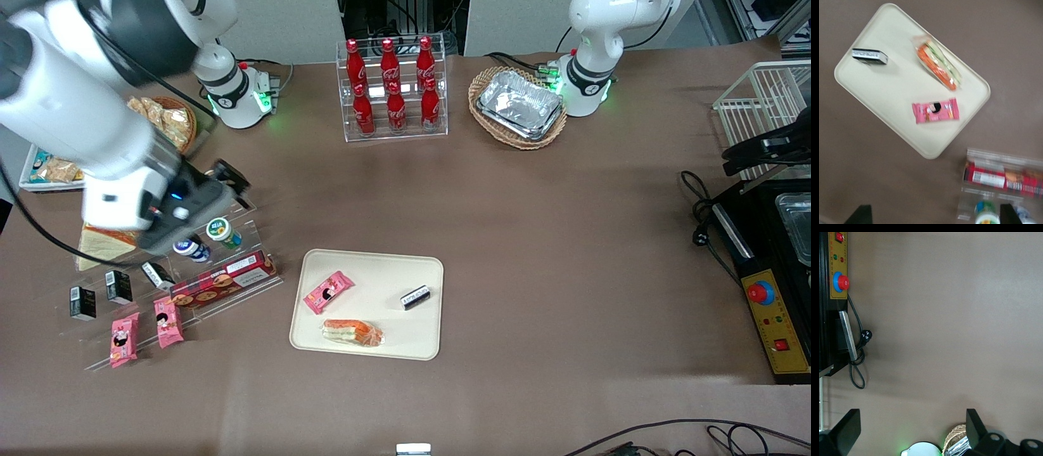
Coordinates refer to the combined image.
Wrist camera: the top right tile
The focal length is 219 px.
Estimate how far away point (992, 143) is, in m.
0.606
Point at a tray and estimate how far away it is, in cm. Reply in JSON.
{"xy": [887, 88], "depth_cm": 61.1}
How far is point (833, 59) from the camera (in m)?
0.615
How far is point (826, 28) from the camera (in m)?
0.610
